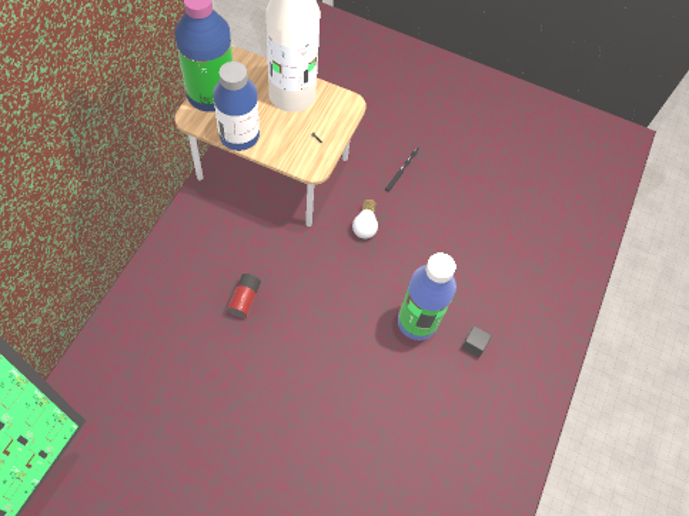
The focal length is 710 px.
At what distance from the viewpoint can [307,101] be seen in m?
0.88

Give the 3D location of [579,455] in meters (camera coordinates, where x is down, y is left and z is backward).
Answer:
(0.470, -0.560, -1.721)

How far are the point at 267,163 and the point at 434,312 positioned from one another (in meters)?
0.27

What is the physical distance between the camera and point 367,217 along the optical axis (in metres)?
0.93

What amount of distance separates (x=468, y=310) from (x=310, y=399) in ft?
0.77

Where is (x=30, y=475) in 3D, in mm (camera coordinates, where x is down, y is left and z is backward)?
(204, 294, -666)

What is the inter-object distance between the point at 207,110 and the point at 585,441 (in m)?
1.30

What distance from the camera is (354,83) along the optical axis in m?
1.08

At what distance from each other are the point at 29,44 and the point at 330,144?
41.0 centimetres

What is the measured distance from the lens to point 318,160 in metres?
0.85

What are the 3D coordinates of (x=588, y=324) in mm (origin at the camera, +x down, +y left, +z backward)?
(85, -314, -924)

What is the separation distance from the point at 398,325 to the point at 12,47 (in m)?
0.60

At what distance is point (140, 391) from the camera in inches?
33.20

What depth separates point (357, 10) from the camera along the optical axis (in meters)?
1.28

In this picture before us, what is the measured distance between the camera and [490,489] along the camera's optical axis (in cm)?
82.2

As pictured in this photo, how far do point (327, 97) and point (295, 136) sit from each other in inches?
2.88

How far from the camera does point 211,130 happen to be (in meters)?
0.86

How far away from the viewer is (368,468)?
82.3 cm
